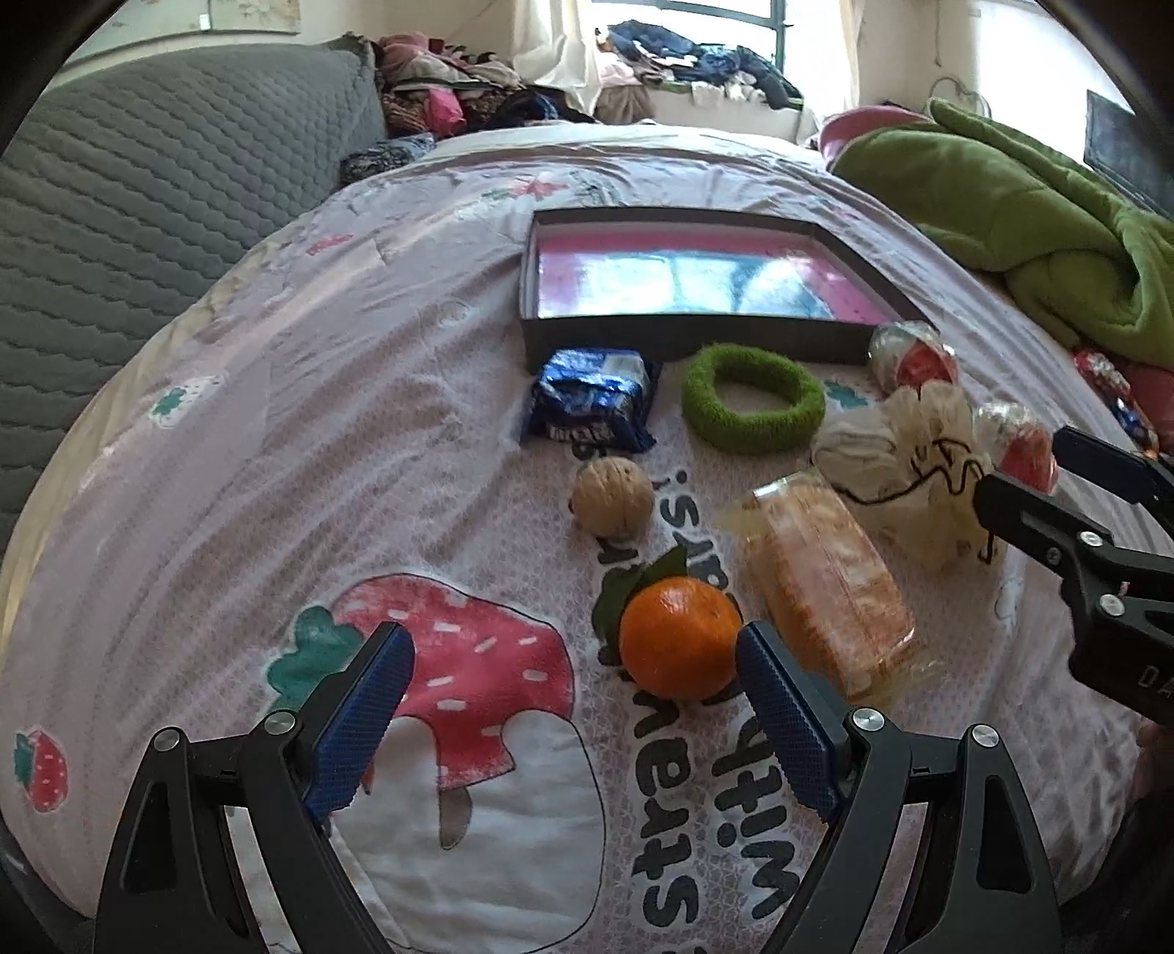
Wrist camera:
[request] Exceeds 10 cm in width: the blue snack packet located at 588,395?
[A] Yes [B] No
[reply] B
